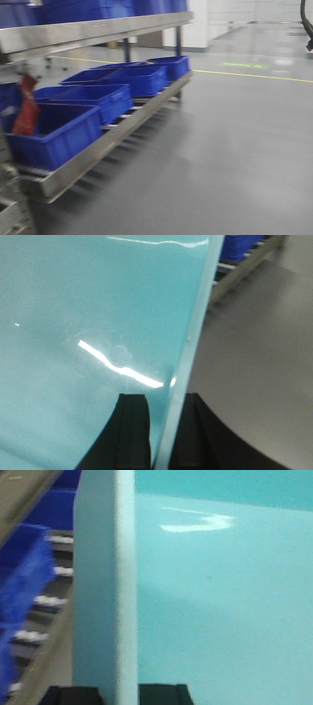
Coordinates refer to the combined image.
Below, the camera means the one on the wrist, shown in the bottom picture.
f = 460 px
Say the depth of the thin wall at (120, 567). I need it in m.
Answer:
0.110
Work out which of point (112, 622) and point (230, 673) is closer to the camera.
Answer:
point (112, 622)
Quick one: depth of point (100, 520)? I need it in m.
Answer:
0.142
I want to know how far point (57, 697) is from the camera. I need it in m.
Answer:
0.107
Need to know if point (270, 605) is further from the camera than point (80, 594). Answer yes or no.
Answer:
Yes
